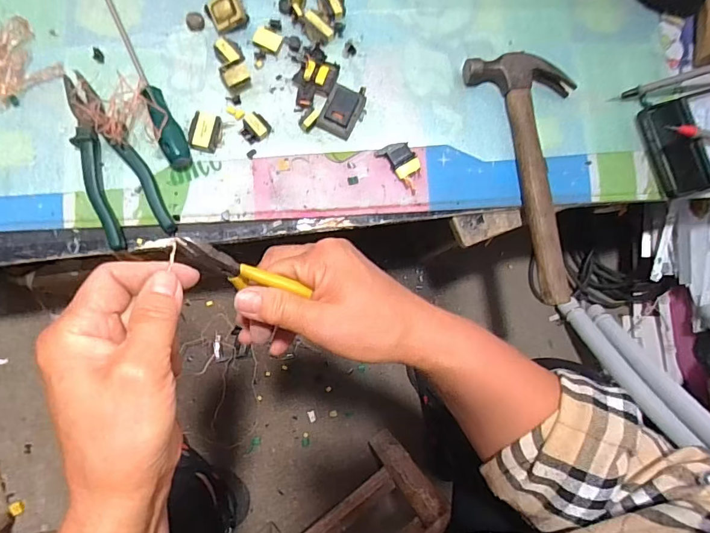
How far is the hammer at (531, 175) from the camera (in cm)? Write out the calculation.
Opposite edges: (479, 58), (566, 303)
Real size parallel to the image plane ≈ 31.0 cm
Size in the image = √((566 − 479)² + (303 − 58)²) = 260 px
Focal length ≈ 450 px
Distance from the camera = focal length × real size ÷ size in the image = 450 × 31.0 ÷ 260 = 53.7 cm
